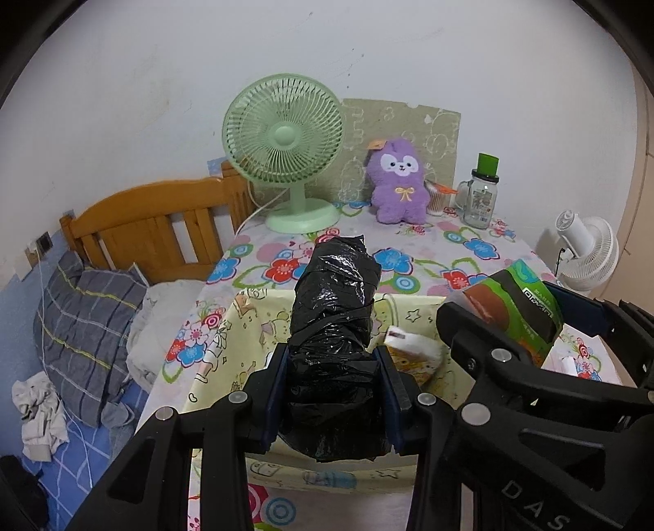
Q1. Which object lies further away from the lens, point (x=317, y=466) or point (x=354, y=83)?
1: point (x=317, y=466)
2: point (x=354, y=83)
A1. 2: point (x=354, y=83)

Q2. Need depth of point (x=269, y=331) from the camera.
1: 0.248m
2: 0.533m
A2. 1: 0.248m

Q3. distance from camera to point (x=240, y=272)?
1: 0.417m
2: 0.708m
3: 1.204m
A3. 1: 0.417m

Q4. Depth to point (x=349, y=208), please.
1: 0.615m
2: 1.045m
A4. 1: 0.615m

